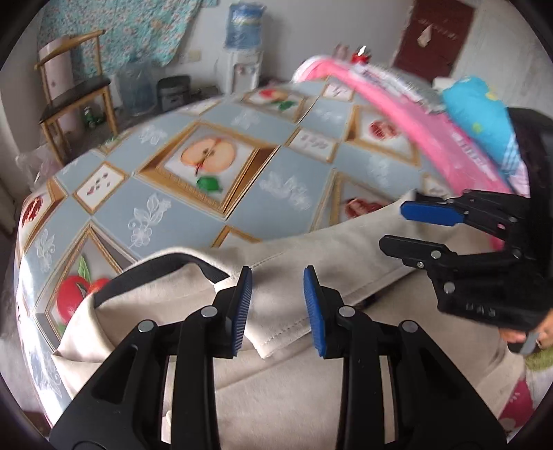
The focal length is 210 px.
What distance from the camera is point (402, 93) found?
20.59 inches

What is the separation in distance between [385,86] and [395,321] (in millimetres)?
689

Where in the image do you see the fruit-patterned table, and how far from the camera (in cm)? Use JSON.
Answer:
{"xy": [276, 187], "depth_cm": 22.6}

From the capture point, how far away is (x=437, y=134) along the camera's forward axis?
38.4 cm

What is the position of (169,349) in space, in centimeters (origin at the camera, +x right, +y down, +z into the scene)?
(-4.2, 5.0, 6.3)

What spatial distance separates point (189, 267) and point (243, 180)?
0.12m

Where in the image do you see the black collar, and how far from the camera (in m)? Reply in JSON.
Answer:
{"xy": [166, 263], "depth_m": 0.124}

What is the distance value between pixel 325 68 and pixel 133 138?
1.736 feet

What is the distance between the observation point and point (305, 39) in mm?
1398

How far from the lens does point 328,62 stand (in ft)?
1.62

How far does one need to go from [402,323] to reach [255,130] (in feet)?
0.94

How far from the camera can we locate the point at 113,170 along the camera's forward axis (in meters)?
0.20

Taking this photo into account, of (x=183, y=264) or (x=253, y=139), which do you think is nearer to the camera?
(x=183, y=264)

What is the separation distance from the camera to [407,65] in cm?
186.6

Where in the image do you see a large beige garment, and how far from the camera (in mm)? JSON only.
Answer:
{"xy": [345, 242], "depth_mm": 155}

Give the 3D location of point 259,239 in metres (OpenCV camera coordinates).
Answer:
(-0.016, 0.016, 0.185)

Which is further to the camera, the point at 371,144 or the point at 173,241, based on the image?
the point at 371,144

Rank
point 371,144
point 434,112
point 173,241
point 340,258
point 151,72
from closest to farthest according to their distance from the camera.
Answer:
point 340,258 → point 173,241 → point 371,144 → point 434,112 → point 151,72

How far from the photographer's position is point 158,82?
104.5 centimetres

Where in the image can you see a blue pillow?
(480, 117)

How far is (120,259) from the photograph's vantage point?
14.8 cm
